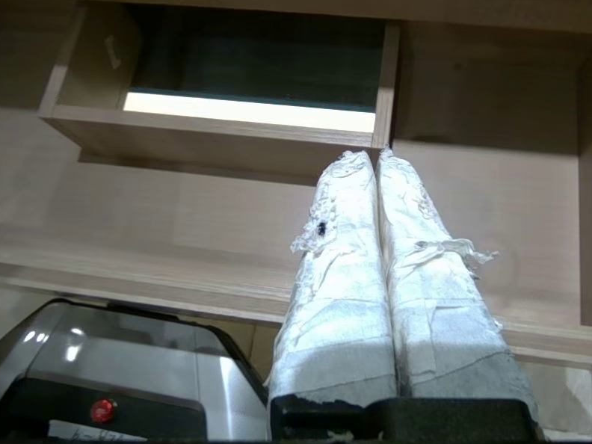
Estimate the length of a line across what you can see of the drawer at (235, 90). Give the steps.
Physical size ~ 41.3 cm
Endpoints: (52, 73), (391, 106)
Size in pixels = sqrt((391 - 52)**2 + (106 - 73)**2) = 341 px
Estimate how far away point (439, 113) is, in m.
0.670
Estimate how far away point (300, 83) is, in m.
0.725
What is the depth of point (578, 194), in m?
0.619
